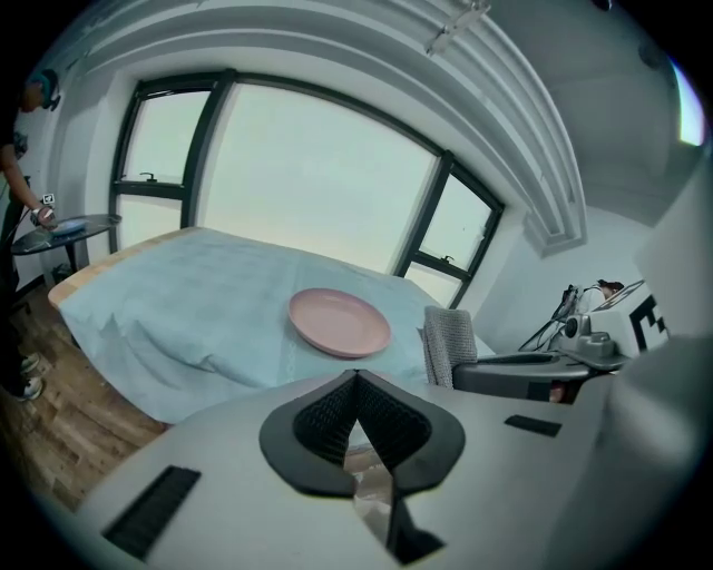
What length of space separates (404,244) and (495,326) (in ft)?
3.657

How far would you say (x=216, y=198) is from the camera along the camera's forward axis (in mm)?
889

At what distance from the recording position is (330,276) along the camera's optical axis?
2.166 ft

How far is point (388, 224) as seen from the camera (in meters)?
1.183

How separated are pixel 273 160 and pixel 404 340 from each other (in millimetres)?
1239

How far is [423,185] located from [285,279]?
119.9 cm

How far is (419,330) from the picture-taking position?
50.5cm

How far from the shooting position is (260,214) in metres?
1.002

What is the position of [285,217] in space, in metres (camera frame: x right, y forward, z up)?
(-0.474, 1.046, 0.464)

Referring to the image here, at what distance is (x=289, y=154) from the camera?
0.869m

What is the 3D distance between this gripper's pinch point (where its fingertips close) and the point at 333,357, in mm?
218

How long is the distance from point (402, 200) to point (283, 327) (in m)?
1.179

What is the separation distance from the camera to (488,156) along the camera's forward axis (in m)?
0.778

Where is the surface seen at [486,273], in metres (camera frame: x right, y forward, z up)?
(1.249, 1.372, 0.120)

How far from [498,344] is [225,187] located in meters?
2.486

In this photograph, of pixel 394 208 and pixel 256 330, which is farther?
pixel 394 208

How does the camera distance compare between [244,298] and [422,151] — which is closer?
[244,298]

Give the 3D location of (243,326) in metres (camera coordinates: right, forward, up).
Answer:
(-0.212, 0.278, -0.077)

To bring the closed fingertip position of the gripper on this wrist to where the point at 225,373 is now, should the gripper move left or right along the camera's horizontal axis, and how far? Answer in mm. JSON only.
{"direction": "left", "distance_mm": 206}

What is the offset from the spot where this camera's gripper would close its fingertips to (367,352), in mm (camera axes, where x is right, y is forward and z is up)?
(15, 218, -82)

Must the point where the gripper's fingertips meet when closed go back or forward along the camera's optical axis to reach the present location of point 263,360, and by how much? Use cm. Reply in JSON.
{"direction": "forward", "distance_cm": 13.0}

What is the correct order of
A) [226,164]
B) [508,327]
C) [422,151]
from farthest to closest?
[508,327] → [422,151] → [226,164]

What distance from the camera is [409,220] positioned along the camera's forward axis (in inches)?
47.38

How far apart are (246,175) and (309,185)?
43.1 centimetres

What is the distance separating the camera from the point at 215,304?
0.295 metres

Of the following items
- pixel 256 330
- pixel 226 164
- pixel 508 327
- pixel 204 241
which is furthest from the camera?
pixel 508 327

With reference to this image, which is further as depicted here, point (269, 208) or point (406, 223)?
point (406, 223)
